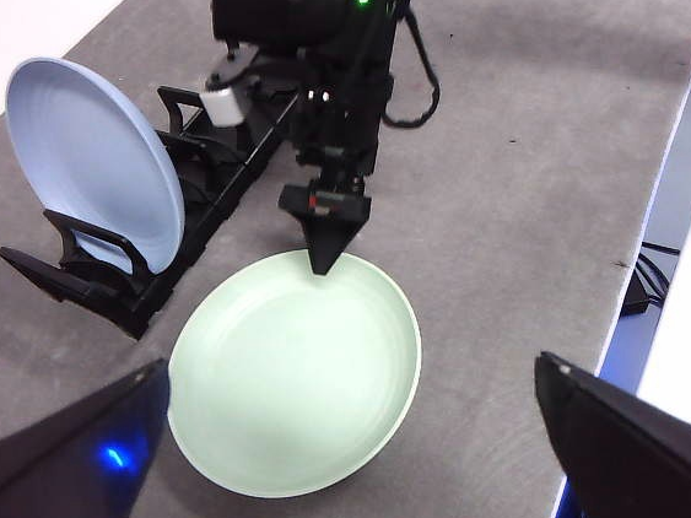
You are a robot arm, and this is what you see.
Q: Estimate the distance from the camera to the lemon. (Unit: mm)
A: Not in view.
Q: The spot at 1,225 is how far from the camera? (Unit: mm)
A: Approximately 628 mm.
Q: camera to the spot at 304,330 distance pls
(Unit: mm)
A: Approximately 462 mm.
Q: Where in the image do you see a blue plate, and how far from the camera (in mm)?
A: 95,161, 501 mm
